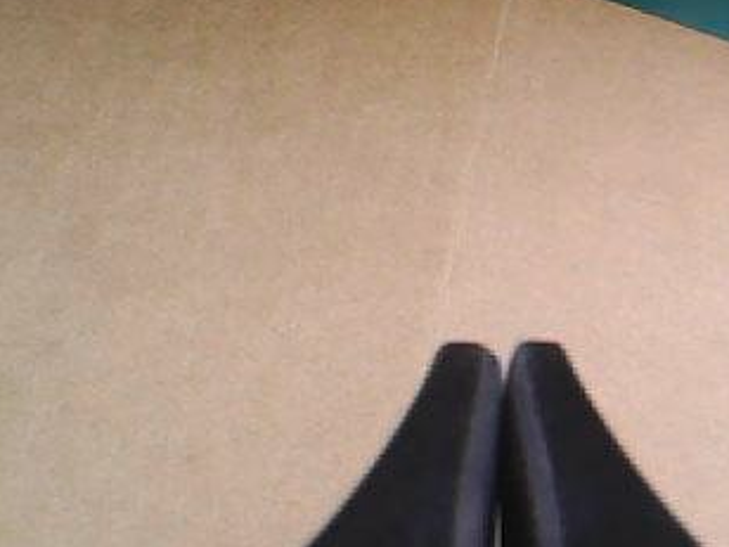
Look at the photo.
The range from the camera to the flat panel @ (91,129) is 0.314 m.
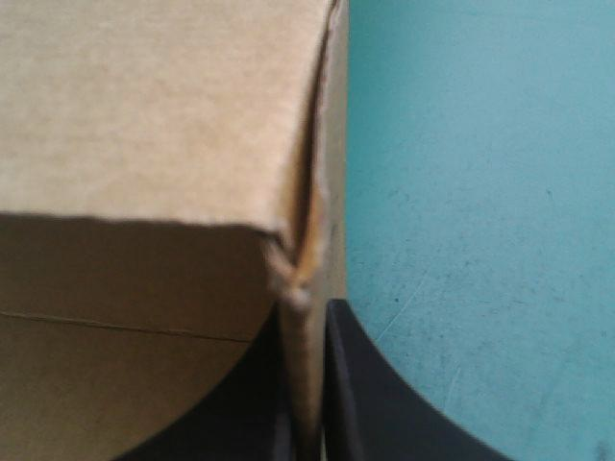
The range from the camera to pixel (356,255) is 0.298 m.
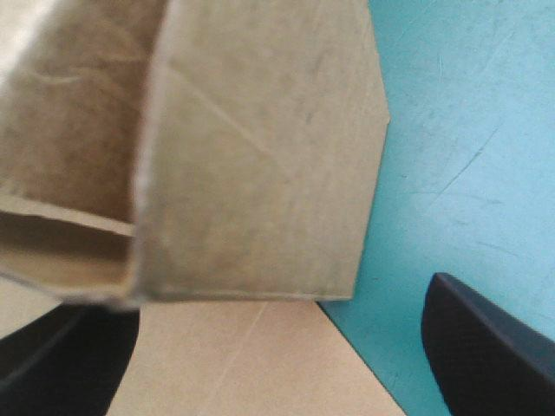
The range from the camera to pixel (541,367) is 0.075 m.
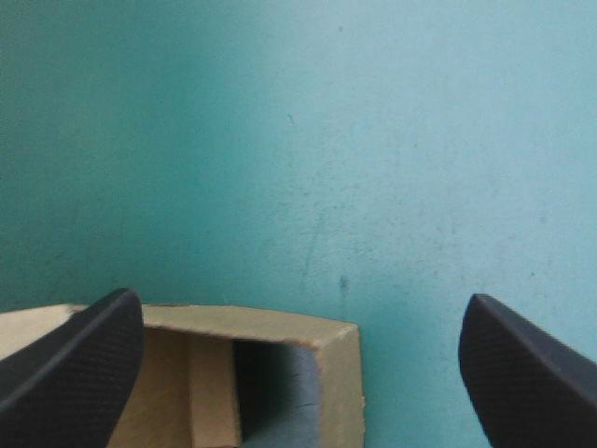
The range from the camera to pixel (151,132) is 0.412 m.
